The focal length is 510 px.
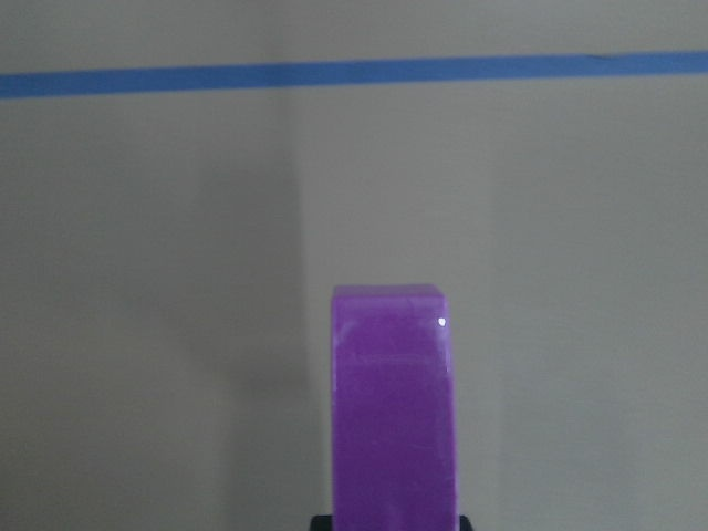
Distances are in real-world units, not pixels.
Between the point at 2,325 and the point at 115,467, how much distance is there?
8.2 centimetres

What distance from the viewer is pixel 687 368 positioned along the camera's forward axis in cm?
25.2

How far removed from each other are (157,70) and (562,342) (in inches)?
8.73

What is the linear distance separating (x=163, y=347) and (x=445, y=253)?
0.447 feet

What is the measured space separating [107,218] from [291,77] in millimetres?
102

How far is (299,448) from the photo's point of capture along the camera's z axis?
244mm

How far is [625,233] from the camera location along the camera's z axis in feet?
0.797

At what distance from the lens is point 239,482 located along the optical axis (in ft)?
0.803

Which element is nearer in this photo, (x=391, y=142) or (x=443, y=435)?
(x=443, y=435)

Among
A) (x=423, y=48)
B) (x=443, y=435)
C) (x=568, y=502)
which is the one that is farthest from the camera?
(x=568, y=502)

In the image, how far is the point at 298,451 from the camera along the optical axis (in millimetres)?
244

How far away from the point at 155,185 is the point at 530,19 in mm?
182

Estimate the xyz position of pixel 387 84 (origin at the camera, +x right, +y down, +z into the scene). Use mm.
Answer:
(15, -81, 228)

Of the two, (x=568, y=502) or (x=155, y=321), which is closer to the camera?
(x=155, y=321)

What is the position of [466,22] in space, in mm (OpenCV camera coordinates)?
(49, -108, 227)

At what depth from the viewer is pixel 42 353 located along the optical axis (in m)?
0.232

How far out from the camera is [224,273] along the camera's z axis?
23.3 centimetres

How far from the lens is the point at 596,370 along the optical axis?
24.9 centimetres

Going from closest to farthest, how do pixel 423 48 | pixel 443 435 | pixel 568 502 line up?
pixel 443 435
pixel 423 48
pixel 568 502

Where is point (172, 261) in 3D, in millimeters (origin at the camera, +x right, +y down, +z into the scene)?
(-82, -3, 231)

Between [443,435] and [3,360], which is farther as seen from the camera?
[3,360]

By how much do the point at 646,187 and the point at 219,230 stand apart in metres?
0.199

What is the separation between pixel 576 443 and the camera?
0.253 m
